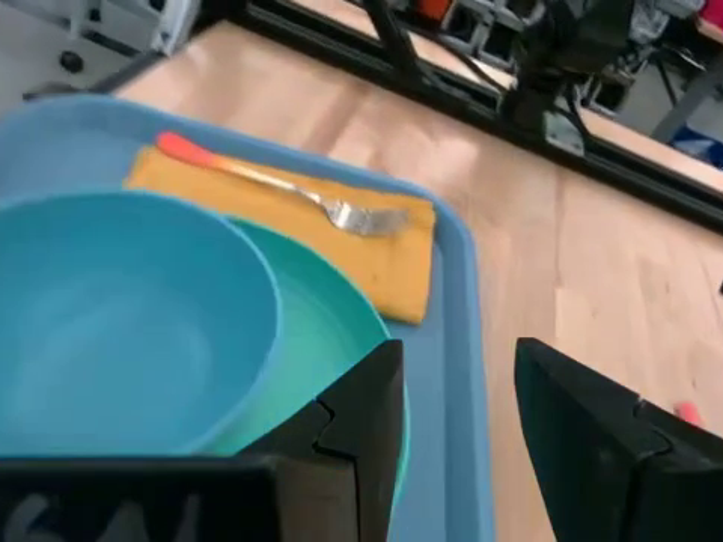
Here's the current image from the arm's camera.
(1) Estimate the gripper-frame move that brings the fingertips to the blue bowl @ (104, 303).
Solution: left 16.5 cm, then down 4.4 cm, then forward 12.6 cm
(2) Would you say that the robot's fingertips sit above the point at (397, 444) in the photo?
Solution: yes
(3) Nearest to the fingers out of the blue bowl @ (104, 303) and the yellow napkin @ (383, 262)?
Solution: the blue bowl
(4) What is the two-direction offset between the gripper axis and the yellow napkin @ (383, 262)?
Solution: left 3.2 cm, then down 6.7 cm
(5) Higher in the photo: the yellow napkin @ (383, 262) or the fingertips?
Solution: the yellow napkin @ (383, 262)
